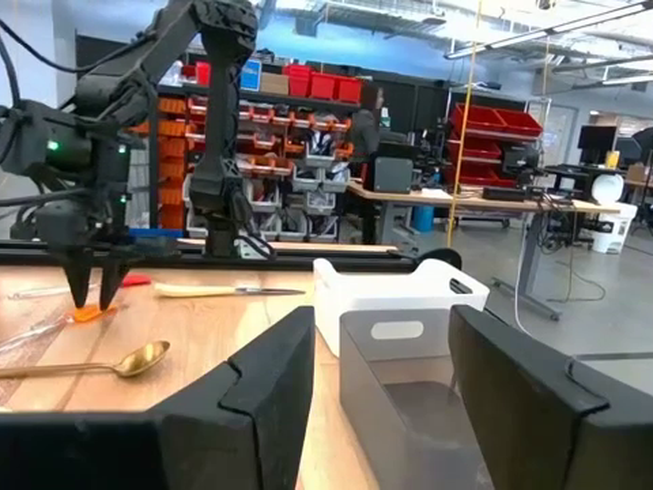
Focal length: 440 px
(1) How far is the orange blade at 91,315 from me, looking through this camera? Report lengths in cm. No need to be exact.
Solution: 53 cm
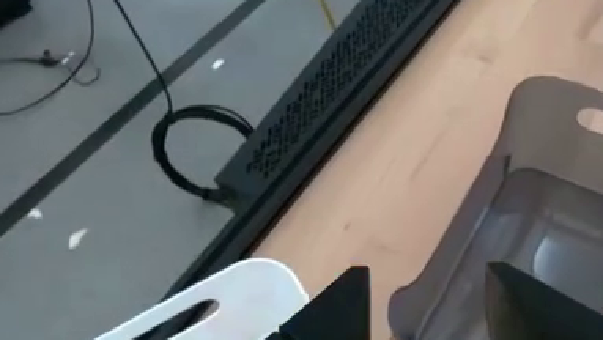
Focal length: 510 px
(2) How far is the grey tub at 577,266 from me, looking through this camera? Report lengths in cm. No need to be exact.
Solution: 31 cm
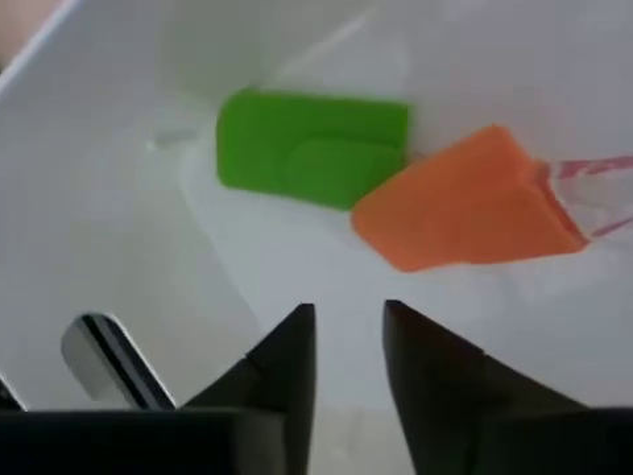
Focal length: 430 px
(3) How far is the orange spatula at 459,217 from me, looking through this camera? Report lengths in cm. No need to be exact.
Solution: 12 cm
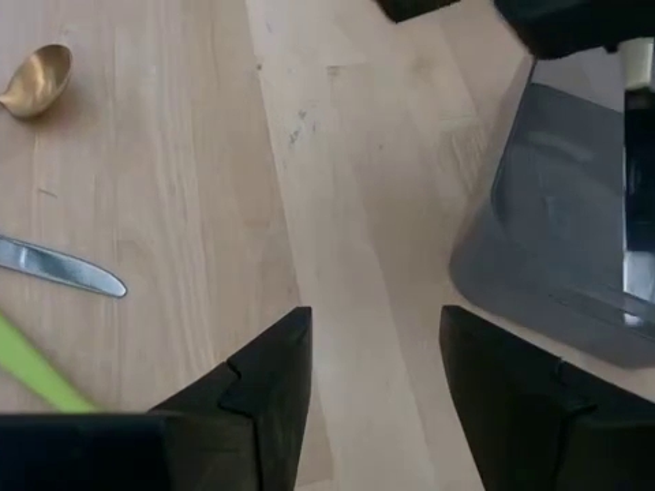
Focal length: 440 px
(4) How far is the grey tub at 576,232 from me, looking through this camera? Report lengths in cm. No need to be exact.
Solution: 25 cm
